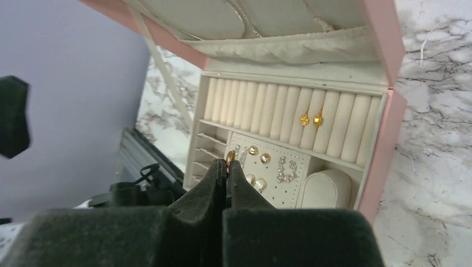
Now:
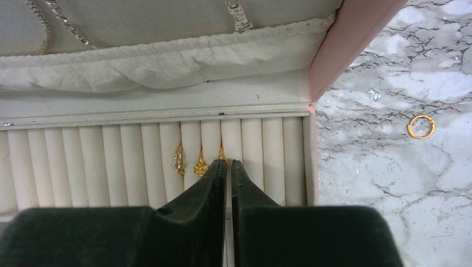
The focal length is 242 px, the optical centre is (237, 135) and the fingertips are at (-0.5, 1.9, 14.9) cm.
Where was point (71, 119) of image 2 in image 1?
[245, 76]
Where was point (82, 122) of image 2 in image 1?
[250, 78]
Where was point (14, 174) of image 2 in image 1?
[215, 101]
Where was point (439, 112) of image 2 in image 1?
out of view
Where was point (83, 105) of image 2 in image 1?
[252, 68]
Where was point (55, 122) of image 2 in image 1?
[238, 76]
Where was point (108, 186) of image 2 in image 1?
[252, 119]
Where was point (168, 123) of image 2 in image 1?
[293, 87]
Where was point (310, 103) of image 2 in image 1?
[390, 87]
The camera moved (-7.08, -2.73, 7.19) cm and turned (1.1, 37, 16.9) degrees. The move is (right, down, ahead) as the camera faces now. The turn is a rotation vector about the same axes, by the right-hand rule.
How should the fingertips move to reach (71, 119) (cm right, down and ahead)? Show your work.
Match in image 1: (245, 76)
Lens distortion: small, but there's too little parallax to triangulate reliably
Depth by eye ≈ 15.0 cm
Right of the camera = (x - centre x) · depth / focal length = (71 - 237) · 15.0 / 242 = -10.3 cm
Down from the camera = (y - centre y) · depth / focal length = (119 - 135) · 15.0 / 242 = -1.0 cm
Offset = (right, down, depth) - fingertips = (-10.3, -1.0, 15.0) - (-0.5, 1.9, 14.9) = (-9.8, -2.9, 0.1) cm
Would the fingertips close on that exact spot? no
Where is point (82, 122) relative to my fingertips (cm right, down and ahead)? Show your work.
Match in image 1: (250, 78)
Lens distortion: small, but there's too little parallax to triangulate reliably
Depth by eye ≈ 15.1 cm
Right of the camera = (x - centre x) · depth / focal length = (82 - 237) · 15.1 / 242 = -9.7 cm
Down from the camera = (y - centre y) · depth / focal length = (122 - 135) · 15.1 / 242 = -0.8 cm
Offset = (right, down, depth) - fingertips = (-9.7, -0.8, 15.1) - (-0.5, 1.9, 14.9) = (-9.2, -2.7, 0.2) cm
Would the fingertips close on that exact spot? no
